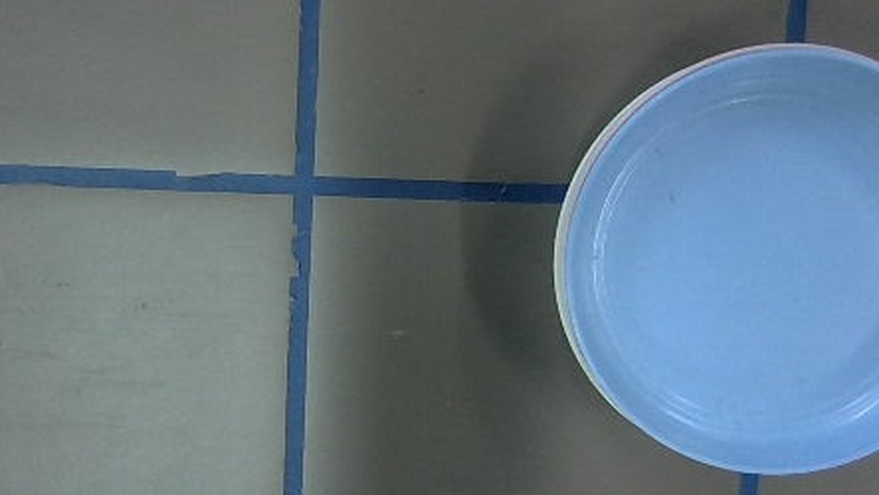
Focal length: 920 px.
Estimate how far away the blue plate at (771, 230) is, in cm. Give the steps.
True size ≈ 20.7 cm
Opposite edges: (770, 46), (770, 472)
Size in the image = 472 - 46 = 426 px
Depth = focal length × true size / size in the image = 920 × 20.7 / 426 = 44.7 cm
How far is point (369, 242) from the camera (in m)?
0.466
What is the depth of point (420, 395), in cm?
47.7
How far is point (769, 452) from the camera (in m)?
0.457
